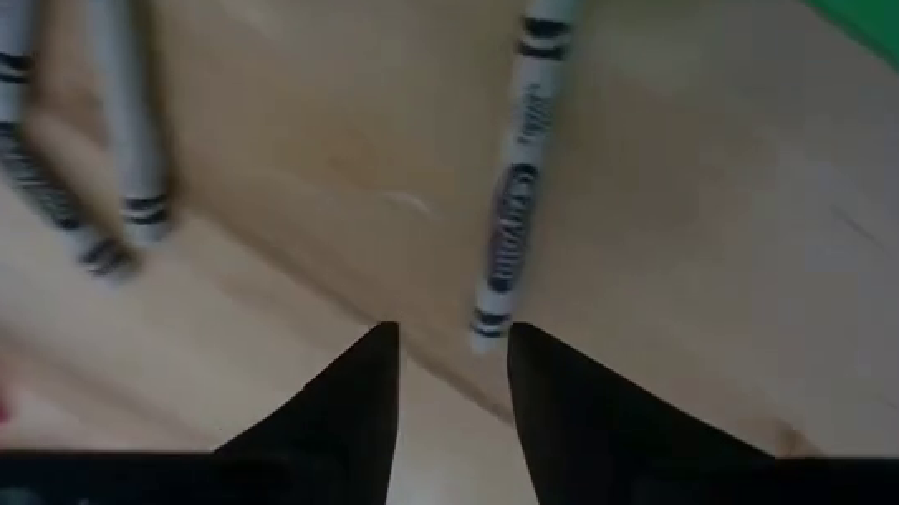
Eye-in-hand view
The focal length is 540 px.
with the white crayon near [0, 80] stationary, does the gripper need to move left to line up with it? (yes/no)
=> yes
Does 1 cm of forward motion overshoot the white crayon, in terms of where the gripper's fingertips end up? (yes/no)
=> no
